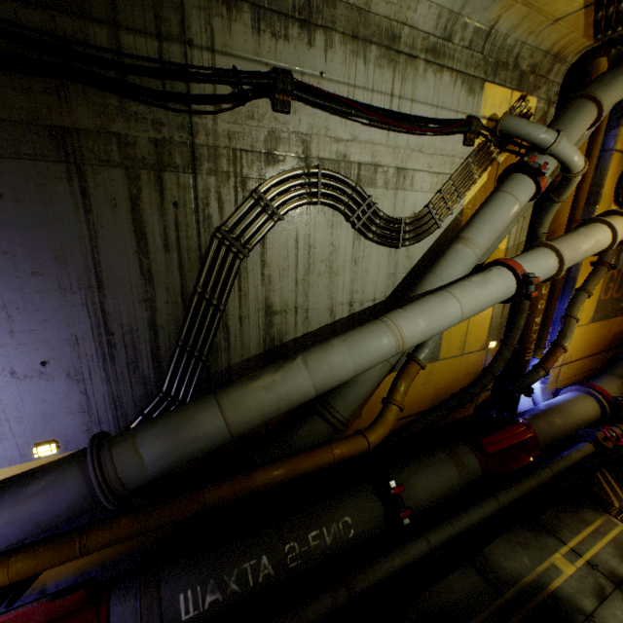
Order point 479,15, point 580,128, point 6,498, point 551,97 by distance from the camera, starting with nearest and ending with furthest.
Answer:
point 6,498
point 479,15
point 580,128
point 551,97

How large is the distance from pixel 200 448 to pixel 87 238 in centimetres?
224

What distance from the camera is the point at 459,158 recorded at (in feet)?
15.5

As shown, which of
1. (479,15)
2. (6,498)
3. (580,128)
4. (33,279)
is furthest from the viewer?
(580,128)

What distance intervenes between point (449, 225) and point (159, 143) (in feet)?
13.8

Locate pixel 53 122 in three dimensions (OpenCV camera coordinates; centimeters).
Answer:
(-219, -161, 264)

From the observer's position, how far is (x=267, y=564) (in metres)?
3.60

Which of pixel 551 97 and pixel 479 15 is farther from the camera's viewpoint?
pixel 551 97

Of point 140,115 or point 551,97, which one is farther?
point 551,97

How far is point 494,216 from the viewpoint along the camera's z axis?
14.6 feet

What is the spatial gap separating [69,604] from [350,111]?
19.6ft

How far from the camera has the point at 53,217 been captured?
9.24 ft

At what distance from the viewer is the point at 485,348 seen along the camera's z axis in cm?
645

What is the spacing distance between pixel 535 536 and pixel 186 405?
5.49 metres

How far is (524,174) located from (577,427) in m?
5.45

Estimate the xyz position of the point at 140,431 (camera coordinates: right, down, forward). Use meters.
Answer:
(-1.47, 1.04, 2.69)

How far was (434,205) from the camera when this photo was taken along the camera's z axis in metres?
4.72

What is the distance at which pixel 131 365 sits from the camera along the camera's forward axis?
3.47 m

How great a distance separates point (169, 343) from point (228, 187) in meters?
1.87

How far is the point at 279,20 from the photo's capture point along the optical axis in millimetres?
3180

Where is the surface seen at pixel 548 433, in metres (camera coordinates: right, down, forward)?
(4.61, 2.38, 6.06)

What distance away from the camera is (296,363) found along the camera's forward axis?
125 inches

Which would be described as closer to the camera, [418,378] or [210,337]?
[210,337]
